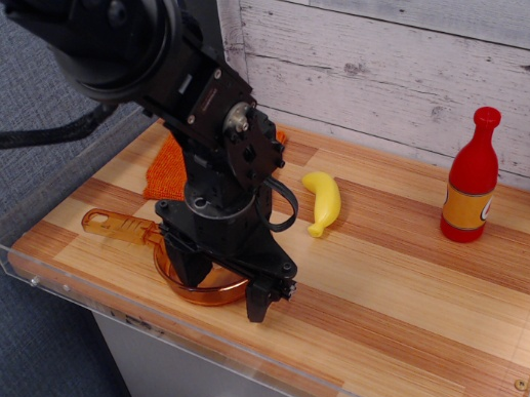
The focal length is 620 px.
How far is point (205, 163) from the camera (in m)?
0.313
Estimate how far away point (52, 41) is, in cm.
20.6
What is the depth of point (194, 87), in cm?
25.9
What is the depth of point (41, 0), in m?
0.182
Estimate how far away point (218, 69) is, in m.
0.258
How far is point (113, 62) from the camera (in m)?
0.211
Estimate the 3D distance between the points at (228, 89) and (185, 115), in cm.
2.5
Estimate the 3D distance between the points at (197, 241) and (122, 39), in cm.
19.0
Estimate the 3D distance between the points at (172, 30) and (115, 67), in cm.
2.3
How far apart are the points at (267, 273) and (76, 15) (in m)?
0.213
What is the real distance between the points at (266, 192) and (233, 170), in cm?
7.0
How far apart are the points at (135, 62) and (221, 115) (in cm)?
7.0
